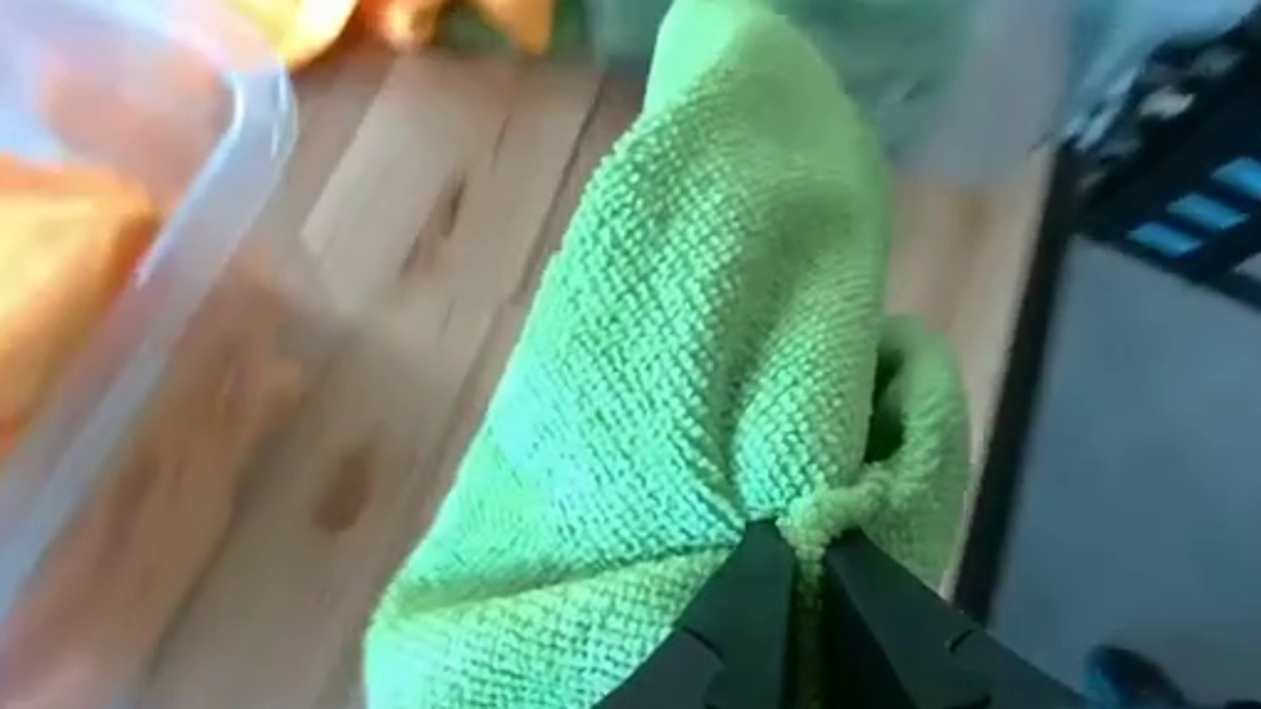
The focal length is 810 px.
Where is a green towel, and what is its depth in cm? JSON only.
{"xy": [722, 400], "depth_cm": 11.0}
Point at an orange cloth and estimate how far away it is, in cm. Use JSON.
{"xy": [519, 13], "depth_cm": 34.5}
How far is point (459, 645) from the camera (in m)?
0.108
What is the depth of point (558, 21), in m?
0.364
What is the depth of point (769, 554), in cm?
9.3
